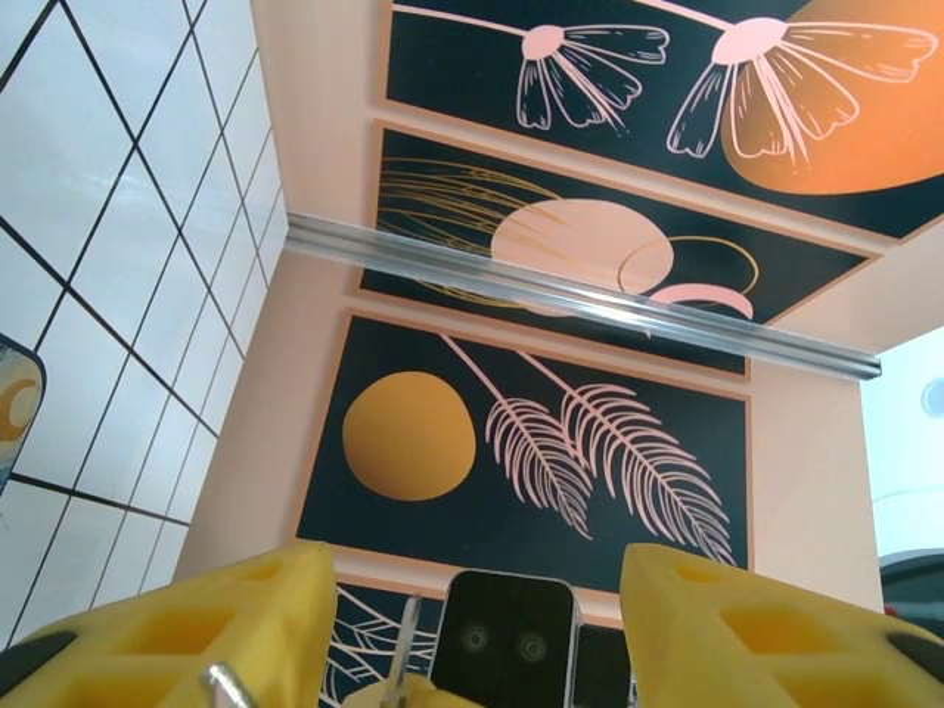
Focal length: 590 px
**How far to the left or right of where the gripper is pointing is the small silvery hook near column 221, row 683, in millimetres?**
left by 25mm

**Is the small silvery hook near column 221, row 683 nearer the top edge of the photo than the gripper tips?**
no

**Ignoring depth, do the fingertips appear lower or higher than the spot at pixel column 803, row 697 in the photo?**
higher

